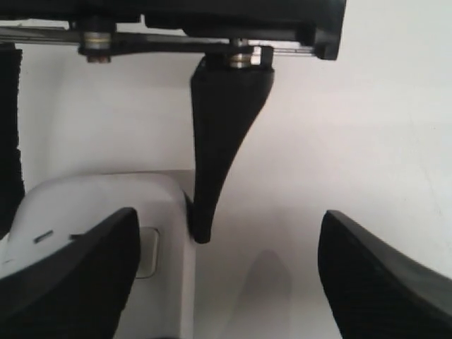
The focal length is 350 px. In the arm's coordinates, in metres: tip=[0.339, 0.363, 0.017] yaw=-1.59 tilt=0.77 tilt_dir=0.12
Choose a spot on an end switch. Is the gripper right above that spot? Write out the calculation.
End switch: pixel (149, 253)
Where the gripper would land: (236, 261)
Error right in the picture ≈ -0.030 m
Error up in the picture ≈ 0.000 m
Picture right, in the arm's axes = (cos(yaw), sin(yaw)) = (cos(-1.59), sin(-1.59)) = (-0.019, -1.000)
Picture up, in the arm's axes = (-sin(yaw), cos(yaw)) = (1.000, -0.019)
Move = error right * picture right + error up * picture up = -0.030 * (-0.019, -1.000) + 0.000 * (1.000, -0.019) = (0.001, 0.030) m
Goal = tip + move = (0.339, 0.363) + (0.001, 0.030) = (0.340, 0.393) m
Distance to move = sqrt(0.001^2 + 0.030^2) = 0.030 m
Lined up (within 0.02 m)? 0.030 >= 0.02, so no
